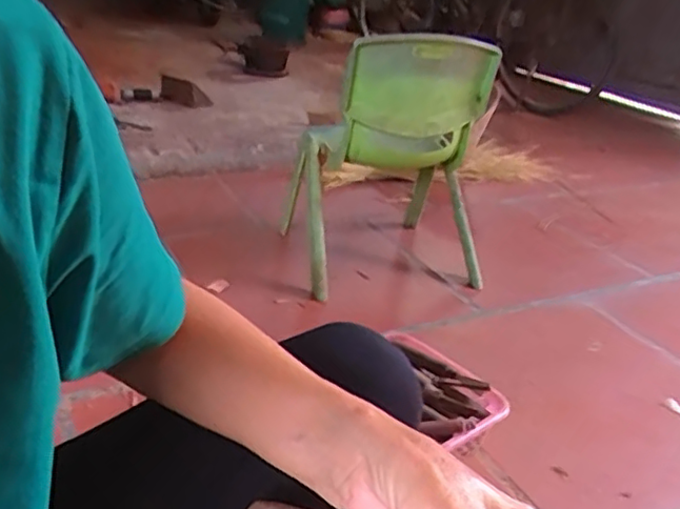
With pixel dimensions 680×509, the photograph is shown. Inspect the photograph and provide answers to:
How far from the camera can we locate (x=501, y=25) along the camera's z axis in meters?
2.602

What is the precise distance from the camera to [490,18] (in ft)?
8.184

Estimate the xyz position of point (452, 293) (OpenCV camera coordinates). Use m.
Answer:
(0.236, 0.083, 1.362)

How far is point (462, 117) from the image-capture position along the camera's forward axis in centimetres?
117.5

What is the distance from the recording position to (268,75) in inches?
105.33

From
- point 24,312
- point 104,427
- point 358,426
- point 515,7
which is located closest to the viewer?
point 24,312

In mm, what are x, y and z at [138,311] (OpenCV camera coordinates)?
(-112, 32, 359)

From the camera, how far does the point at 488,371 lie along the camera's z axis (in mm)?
1167

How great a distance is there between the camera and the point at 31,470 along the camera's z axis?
29.6 centimetres

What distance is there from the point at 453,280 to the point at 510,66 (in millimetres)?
1665

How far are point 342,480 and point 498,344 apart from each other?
91.7 centimetres

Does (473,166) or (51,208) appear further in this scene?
(473,166)

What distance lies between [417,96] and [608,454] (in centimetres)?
69.1

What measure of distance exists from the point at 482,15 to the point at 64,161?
8.459 ft

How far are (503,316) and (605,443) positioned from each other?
1.095 feet

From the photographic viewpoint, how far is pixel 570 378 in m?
1.145

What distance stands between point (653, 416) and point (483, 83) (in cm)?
63.2

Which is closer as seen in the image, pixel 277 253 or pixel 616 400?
pixel 616 400

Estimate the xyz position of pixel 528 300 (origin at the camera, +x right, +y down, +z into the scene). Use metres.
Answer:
(0.415, 0.101, 1.424)

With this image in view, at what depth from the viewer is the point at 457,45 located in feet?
3.676

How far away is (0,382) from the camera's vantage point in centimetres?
26.3

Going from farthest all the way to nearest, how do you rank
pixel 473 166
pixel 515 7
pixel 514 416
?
pixel 515 7
pixel 473 166
pixel 514 416

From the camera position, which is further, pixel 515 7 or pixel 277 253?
pixel 515 7
